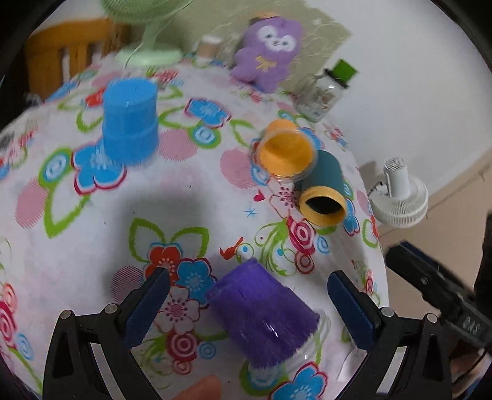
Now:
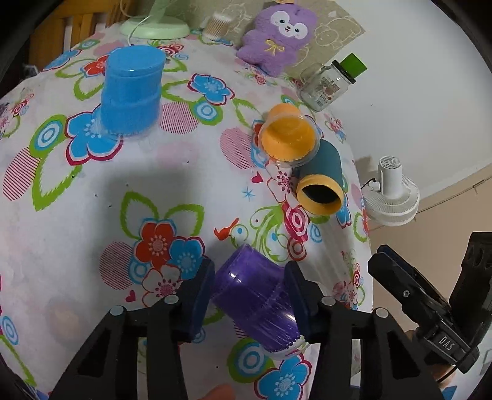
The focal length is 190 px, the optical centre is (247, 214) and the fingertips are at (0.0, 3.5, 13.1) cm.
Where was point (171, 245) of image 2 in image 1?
[178, 267]
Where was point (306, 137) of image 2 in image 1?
[304, 150]
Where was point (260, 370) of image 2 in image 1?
[273, 383]
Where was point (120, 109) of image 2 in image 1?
[121, 141]
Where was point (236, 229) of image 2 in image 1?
[241, 247]
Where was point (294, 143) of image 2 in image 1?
[293, 157]
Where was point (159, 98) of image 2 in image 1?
[157, 127]
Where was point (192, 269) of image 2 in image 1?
[200, 288]
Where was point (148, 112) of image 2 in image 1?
[148, 141]
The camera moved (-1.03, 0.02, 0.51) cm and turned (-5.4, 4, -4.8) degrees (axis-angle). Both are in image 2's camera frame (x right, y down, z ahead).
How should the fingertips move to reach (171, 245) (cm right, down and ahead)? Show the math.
In image 1: (178, 267)
Lens distortion: small
With the camera's turn undone = (178, 267) rotated by (5.4, -4, 4.8) degrees = (161, 243)
Shift in x = 161 - 171 = -10 px
Pixels from centre = 161 - 247 = -86 px
Depth = (focal length · move right - pixels from centre · move ahead) / shift = (190 · (-1.03) - (-86) · 0.51) / (-10) = (-195.7 - (-43.86)) / (-10) = -151.84 / (-10) = 15.2 cm
Right of the camera ≈ -6.6 cm
Down from the camera ≈ 2.7 cm
From the fingertips = (right, down, depth) - fingertips = (-6.6, 2.7, 15.2) - (0.0, 3.5, 13.1) = (-6.6, -0.8, 2.1) cm
Is that point where the fingertips would close? no
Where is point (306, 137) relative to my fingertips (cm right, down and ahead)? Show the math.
In image 1: (304, 150)
Lens distortion: small
With the camera's turn undone = (304, 150) rotated by (5.4, -4, 4.8) degrees = (298, 135)
Shift in x = 298 - 306 = -8 px, too small to triangulate
Depth ≈ 22.3 cm
Right of the camera ≈ 7.6 cm
Down from the camera ≈ -10.0 cm
From the fingertips = (right, down, depth) - fingertips = (7.6, -10.0, 22.3) - (0.0, 3.5, 13.1) = (7.6, -13.5, 9.2) cm
Is that point where the fingertips would close? no
